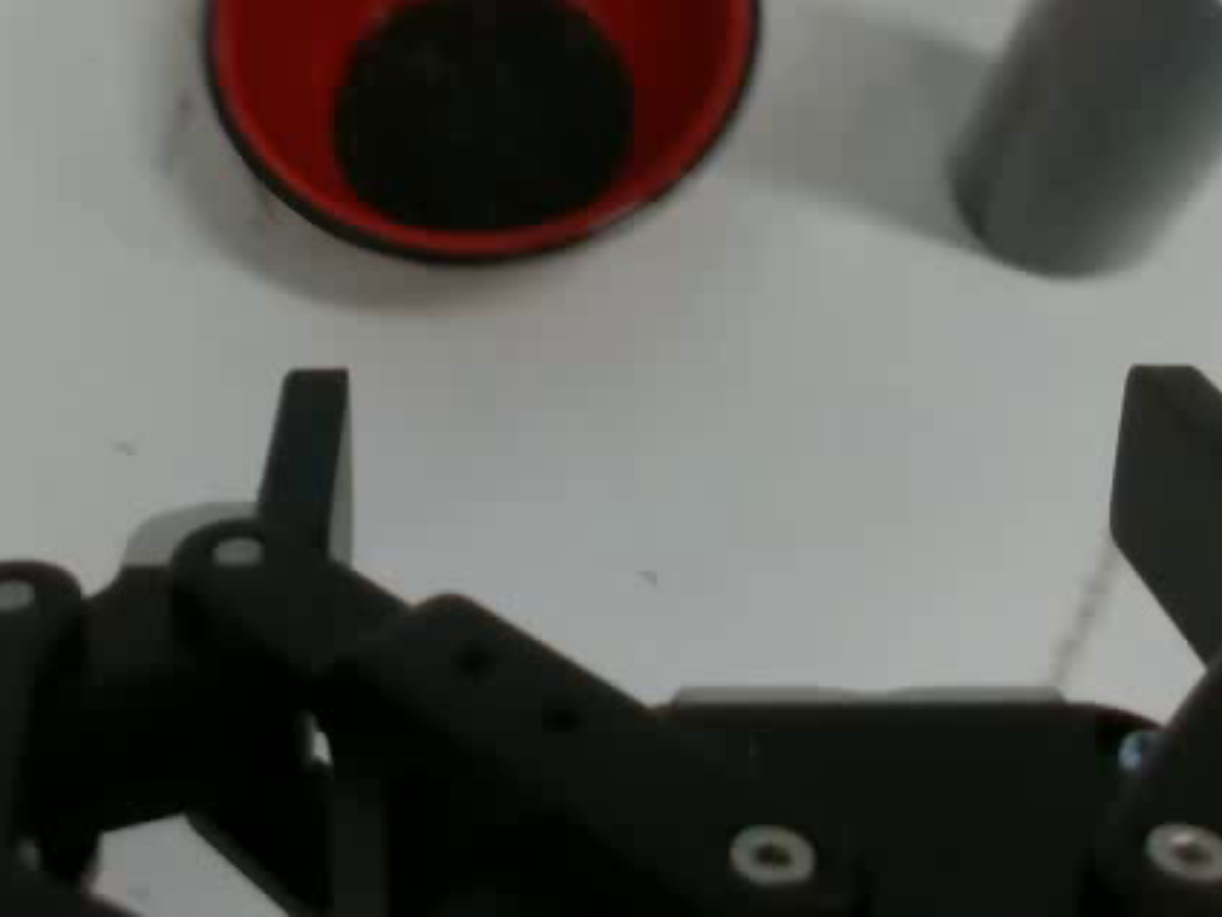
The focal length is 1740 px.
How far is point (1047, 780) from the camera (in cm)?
11.0
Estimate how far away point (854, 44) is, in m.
0.535
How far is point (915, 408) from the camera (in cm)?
48.7
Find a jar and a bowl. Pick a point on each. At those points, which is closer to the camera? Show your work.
Jar: at (1160, 24), depth ≈ 38.1 cm
Bowl: at (488, 12), depth ≈ 53.4 cm
Comparison: 38.1 < 53.4
Closer: jar
